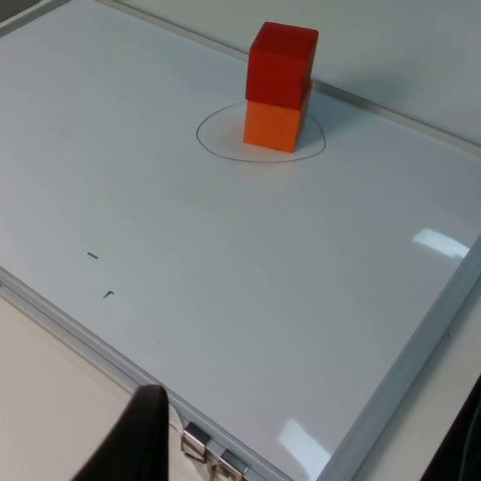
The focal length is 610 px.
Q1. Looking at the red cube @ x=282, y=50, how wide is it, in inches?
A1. about 2.1 inches

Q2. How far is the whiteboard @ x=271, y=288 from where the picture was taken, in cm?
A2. about 48.7 centimetres

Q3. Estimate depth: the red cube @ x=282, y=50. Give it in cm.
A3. about 52.5 centimetres

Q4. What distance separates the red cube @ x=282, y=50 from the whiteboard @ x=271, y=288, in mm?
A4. about 204 millimetres

